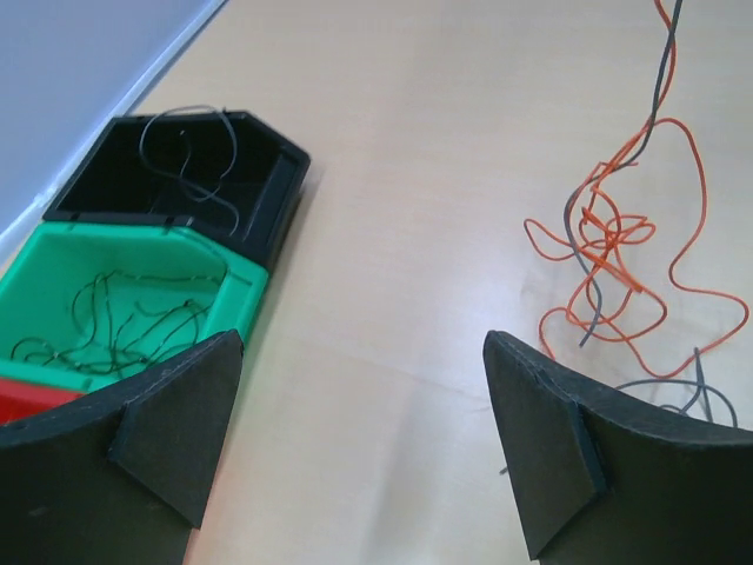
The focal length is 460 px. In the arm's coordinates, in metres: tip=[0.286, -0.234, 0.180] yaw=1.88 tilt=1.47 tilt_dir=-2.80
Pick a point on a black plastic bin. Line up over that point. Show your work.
Black plastic bin: pixel (113, 188)
Going straight down, the gripper lands at: (433, 455)
Offset right in the picture ≈ -0.263 m
Offset up in the picture ≈ 0.230 m
Picture right, in the arm's axes = (cos(yaw), sin(yaw)) = (cos(1.88), sin(1.88)) = (-0.304, 0.953)
Picture up, in the arm's axes = (-sin(yaw), cos(yaw)) = (-0.953, -0.304)
Move = offset right × picture right + offset up × picture up = -0.263 × (-0.304, 0.953) + 0.230 × (-0.953, -0.304) = (-0.139, -0.321) m
Goal = tip + move = (0.286, -0.234) + (-0.139, -0.321) = (0.147, -0.555) m
Distance to move = √((-0.139)² + (-0.321)²) = 0.350 m
Lined up to begin with (within 0.02 m)? 0.350 ≥ 0.02, so no
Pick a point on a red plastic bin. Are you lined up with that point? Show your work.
Red plastic bin: pixel (21, 399)
Going straight down, the gripper lands at: (433, 455)
Offset right in the picture ≈ -0.238 m
Offset up in the picture ≈ 0.027 m
Picture right, in the arm's axes = (cos(yaw), sin(yaw)) = (cos(1.88), sin(1.88)) = (-0.304, 0.953)
Picture up, in the arm's axes = (-sin(yaw), cos(yaw)) = (-0.953, -0.304)
Move = offset right × picture right + offset up × picture up = -0.238 × (-0.304, 0.953) + 0.027 × (-0.953, -0.304) = (0.047, -0.235) m
Goal = tip + move = (0.286, -0.234) + (0.047, -0.235) = (0.333, -0.469) m
Distance to move = √(0.047² + (-0.235)²) = 0.240 m
Lined up (within 0.02 m)? 0.240 ≥ 0.02, so no
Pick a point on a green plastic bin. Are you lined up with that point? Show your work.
Green plastic bin: pixel (90, 291)
Going straight down, the gripper lands at: (433, 455)
Offset right in the picture ≈ -0.279 m
Offset up in the picture ≈ 0.142 m
Picture right, in the arm's axes = (cos(yaw), sin(yaw)) = (cos(1.88), sin(1.88)) = (-0.304, 0.953)
Picture up, in the arm's axes = (-sin(yaw), cos(yaw)) = (-0.953, -0.304)
Move = offset right × picture right + offset up × picture up = -0.279 × (-0.304, 0.953) + 0.142 × (-0.953, -0.304) = (-0.051, -0.309) m
Goal = tip + move = (0.286, -0.234) + (-0.051, -0.309) = (0.235, -0.543) m
Distance to move = √((-0.051)² + (-0.309)²) = 0.313 m
Lined up (within 0.02 m)? 0.313 ≥ 0.02, so no
